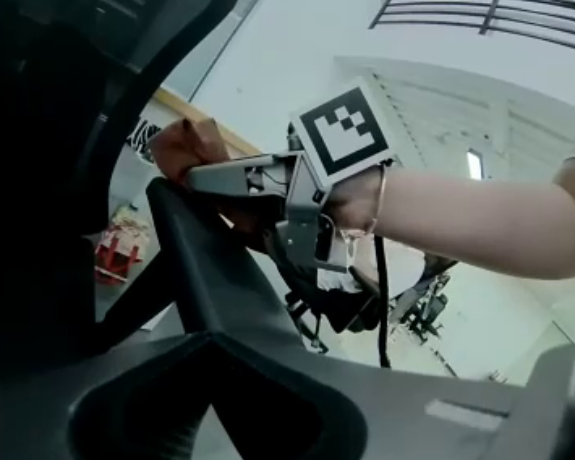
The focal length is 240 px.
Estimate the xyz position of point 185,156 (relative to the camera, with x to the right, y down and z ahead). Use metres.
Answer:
(-0.104, -0.079, 0.235)

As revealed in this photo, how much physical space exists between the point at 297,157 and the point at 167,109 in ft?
1.059

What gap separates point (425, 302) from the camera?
495.3 cm

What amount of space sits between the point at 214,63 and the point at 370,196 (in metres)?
2.931

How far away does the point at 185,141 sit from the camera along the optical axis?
23.1 cm

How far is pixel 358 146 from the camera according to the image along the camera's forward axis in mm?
185

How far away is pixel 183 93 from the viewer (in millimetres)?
2485

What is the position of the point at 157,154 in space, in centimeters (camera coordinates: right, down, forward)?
(-14.0, -8.5, 23.8)

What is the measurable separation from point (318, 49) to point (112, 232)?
10.404 feet

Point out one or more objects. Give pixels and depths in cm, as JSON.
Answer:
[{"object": "cloth", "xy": [187, 146], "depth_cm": 23.2}]

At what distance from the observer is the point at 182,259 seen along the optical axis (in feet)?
0.526

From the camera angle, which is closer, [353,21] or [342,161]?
[342,161]

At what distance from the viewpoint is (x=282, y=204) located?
236 mm

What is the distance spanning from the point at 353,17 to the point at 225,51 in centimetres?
183.3

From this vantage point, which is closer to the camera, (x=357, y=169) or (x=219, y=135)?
(x=357, y=169)

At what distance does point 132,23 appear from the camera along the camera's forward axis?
24.9 centimetres

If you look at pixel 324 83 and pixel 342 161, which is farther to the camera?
pixel 324 83

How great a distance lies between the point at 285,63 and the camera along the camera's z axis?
2.641m
